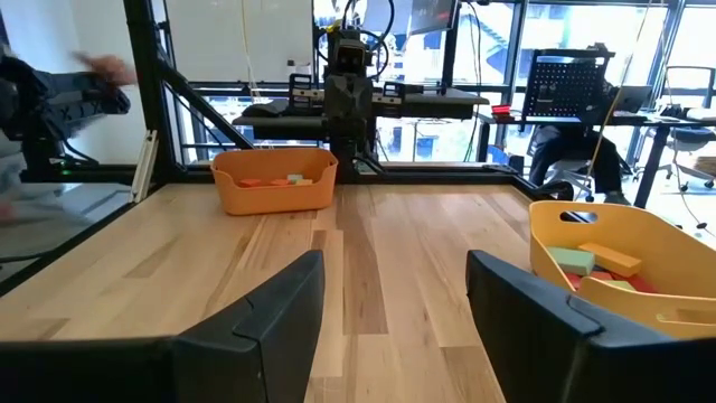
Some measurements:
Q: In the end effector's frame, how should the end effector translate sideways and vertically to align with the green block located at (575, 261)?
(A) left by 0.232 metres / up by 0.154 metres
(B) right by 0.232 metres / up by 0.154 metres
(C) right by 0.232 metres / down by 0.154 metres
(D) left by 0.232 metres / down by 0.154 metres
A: C
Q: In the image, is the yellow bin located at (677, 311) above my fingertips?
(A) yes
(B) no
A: B
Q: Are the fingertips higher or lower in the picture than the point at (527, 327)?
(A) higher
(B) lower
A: A
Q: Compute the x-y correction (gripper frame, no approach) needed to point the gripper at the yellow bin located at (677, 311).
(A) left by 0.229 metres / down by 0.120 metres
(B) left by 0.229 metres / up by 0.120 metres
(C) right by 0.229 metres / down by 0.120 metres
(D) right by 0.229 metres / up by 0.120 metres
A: C
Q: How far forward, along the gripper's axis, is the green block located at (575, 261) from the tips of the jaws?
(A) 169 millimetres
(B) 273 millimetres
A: B
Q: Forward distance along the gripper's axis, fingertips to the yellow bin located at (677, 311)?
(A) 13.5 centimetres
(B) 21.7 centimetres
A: A
